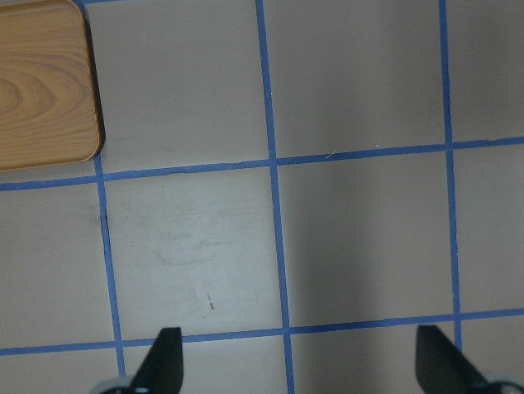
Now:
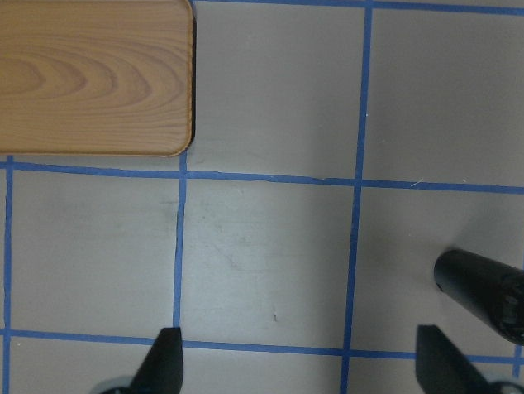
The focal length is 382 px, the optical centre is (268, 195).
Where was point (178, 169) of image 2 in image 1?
[94, 173]
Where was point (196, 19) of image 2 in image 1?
[89, 22]
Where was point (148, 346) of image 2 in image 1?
[92, 350]
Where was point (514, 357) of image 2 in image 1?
[454, 313]
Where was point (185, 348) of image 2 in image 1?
[128, 348]
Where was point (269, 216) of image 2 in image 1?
[191, 207]
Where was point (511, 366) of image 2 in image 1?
[452, 323]
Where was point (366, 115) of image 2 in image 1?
[271, 94]
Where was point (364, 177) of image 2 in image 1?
[278, 156]
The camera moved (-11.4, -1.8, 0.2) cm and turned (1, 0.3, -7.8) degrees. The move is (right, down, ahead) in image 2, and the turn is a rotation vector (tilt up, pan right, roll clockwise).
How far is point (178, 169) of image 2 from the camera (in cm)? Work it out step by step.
Same point in image 1: (94, 173)
Lens distortion: small
With the camera's turn undone = (94, 173) rotated by (-1, -0.3, 7.8) degrees = (96, 156)
Disparity in x = 96 - 178 = -82 px
Pixels from centre = 96 - 268 = -172 px
Depth = (focal length × move right - pixels from centre × move ahead) / disparity = (382 × (-11.4) - (-172) × 0.2) / (-82) = (-4354.8 - (-34.4)) / (-82) = -4320.4 / (-82) = 52.7 cm
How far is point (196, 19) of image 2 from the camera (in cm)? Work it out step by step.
Same point in image 1: (89, 22)
Lens distortion: small
With the camera's turn undone = (89, 22) rotated by (-1, -0.3, 7.8) degrees = (113, 7)
Disparity in x = 113 - 196 = -83 px
Pixels from centre = 113 - 268 = -155 px
Depth = (focal length × move right - pixels from centre × move ahead) / disparity = (382 × (-11.4) - (-155) × 0.2) / (-83) = (-4354.8 - (-31)) / (-83) = -4323.8 / (-83) = 52.1 cm
